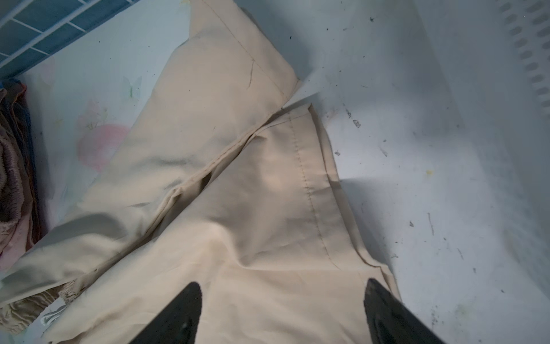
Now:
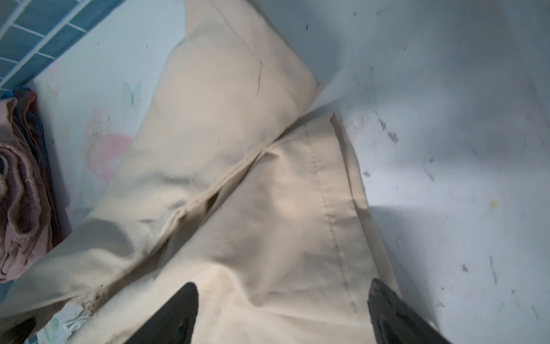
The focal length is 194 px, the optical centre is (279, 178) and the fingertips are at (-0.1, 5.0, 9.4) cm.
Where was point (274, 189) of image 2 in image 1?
[262, 166]
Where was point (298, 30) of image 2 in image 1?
[281, 39]
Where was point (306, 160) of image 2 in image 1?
[289, 141]
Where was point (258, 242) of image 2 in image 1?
[248, 210]
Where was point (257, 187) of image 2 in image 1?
[248, 162]
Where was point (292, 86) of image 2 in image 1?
[277, 79]
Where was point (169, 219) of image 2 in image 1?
[165, 197]
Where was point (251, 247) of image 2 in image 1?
[242, 213]
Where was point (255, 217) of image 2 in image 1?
[246, 187]
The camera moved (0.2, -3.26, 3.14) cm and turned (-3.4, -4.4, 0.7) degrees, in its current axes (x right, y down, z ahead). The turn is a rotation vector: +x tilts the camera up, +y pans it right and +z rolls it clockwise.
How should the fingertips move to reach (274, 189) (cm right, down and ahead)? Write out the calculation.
Match in image 1: (262, 166)
Lens distortion: small
Corrected for the turn = (262, 166) rotated by (3.4, 4.4, -0.7) degrees = (277, 155)
Parallax in y = 155 - 189 = -34 px
Pixels from centre = 155 - 178 = -23 px
Depth = (focal length * move down - pixels from centre * move ahead) / parallax = (194 * (-3.26) - (-23) * 3.14) / (-34) = (-632.44 - (-72.22)) / (-34) = -560.22 / (-34) = 16.5 cm
Right of the camera = (x - centre x) * depth / focal length = (274 - 279) * 16.5 / 194 = -0.4 cm
Down from the camera = (y - centre y) * depth / focal length = (189 - 178) * 16.5 / 194 = 0.9 cm
Offset = (right, down, depth) - fingertips = (-0.4, 0.9, 16.5) - (-0.1, 5.0, 9.4) = (-0.3, -4.1, 7.1) cm
Would closing now pinch that exact spot? no
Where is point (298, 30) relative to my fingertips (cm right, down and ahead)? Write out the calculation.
Match in image 1: (281, 39)
Lens distortion: small, but non-square pixels can throw off triangulation
Estimated depth ≈ 16.9 cm
Right of the camera ≈ 1.6 cm
Down from the camera ≈ -12.1 cm
Offset = (right, down, depth) - fingertips = (1.6, -12.1, 16.9) - (-0.1, 5.0, 9.4) = (1.7, -17.1, 7.5) cm
Would closing now pinch that exact spot? no
